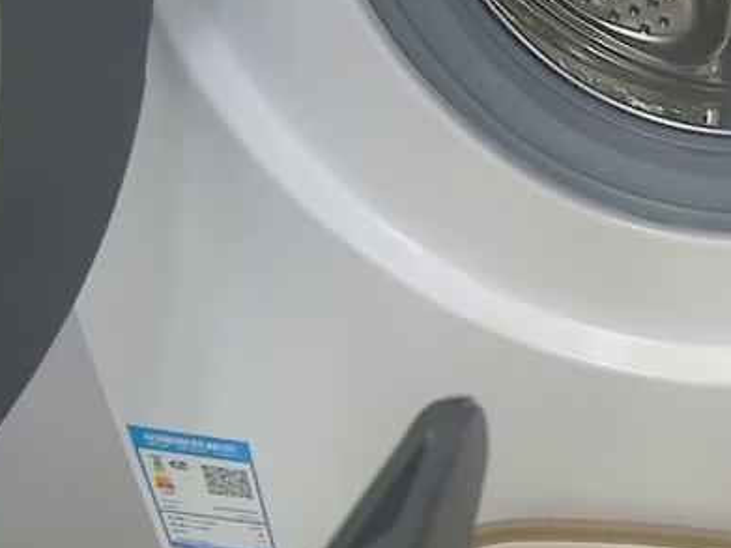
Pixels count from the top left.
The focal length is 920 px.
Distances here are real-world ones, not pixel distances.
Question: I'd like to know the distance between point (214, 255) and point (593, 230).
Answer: Point (214, 255) and point (593, 230) sit about 6.7 inches from each other.

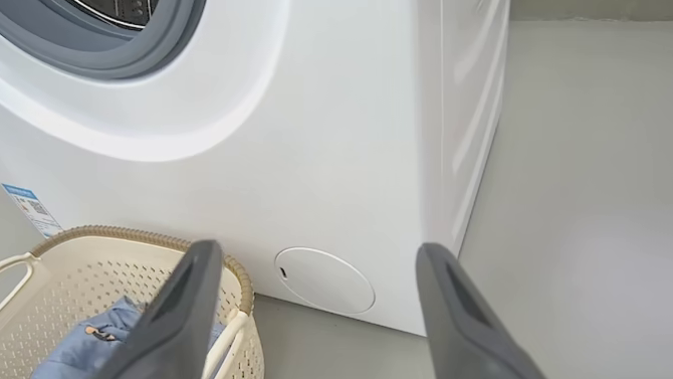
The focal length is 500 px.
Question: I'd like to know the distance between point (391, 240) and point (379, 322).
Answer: Point (391, 240) and point (379, 322) sit about 5.2 inches from each other.

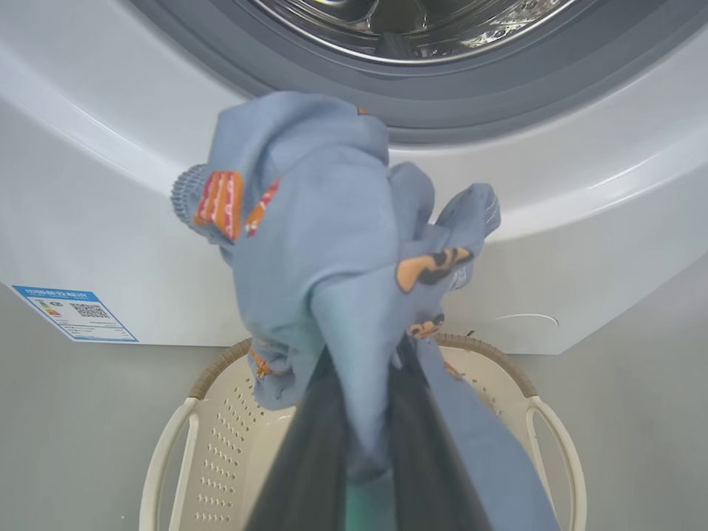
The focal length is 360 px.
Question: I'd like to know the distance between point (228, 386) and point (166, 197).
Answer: Point (228, 386) and point (166, 197) sit about 6.5 inches from each other.

